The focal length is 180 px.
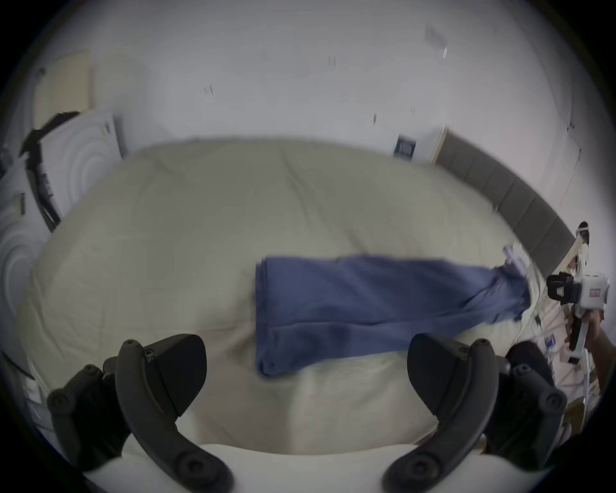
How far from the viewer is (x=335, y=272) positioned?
0.27 m

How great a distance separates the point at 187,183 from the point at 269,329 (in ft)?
1.43

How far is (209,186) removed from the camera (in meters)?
0.40

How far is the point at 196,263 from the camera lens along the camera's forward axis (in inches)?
9.76

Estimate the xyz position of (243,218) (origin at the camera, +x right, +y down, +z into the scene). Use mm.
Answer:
(-126, -55, 334)

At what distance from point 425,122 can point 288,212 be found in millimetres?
1316

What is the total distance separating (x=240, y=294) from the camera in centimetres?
23.0

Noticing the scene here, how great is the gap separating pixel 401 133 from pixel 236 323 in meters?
1.37

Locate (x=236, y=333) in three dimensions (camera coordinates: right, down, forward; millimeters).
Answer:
(-86, 104, 193)

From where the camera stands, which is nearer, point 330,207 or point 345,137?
point 330,207

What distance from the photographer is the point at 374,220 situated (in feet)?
1.31

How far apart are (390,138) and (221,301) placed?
1.31 metres

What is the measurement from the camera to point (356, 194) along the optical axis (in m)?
0.47

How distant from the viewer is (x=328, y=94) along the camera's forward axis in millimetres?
776

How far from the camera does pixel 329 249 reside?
31.4 centimetres

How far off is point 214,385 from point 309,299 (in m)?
0.16

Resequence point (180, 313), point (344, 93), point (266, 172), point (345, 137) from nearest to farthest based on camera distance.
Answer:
point (180, 313)
point (266, 172)
point (344, 93)
point (345, 137)

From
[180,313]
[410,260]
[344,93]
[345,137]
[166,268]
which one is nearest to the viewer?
[180,313]

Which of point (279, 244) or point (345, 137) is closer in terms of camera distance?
point (279, 244)

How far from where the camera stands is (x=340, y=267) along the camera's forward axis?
279 mm

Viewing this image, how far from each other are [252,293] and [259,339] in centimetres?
6.6

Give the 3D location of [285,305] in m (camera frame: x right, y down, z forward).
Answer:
(-0.029, 0.073, 0.221)
